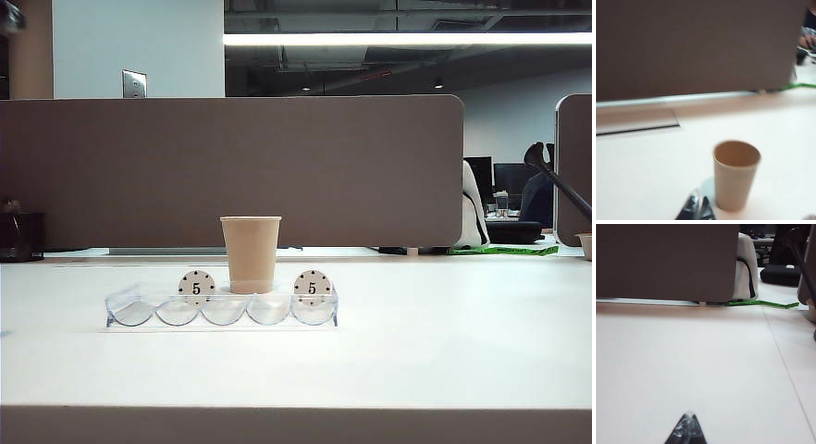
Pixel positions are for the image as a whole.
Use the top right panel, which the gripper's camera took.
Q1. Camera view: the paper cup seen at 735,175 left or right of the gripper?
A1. Confirmed: right.

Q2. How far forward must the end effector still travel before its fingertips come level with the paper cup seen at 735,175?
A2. Looks like 20.1 cm.

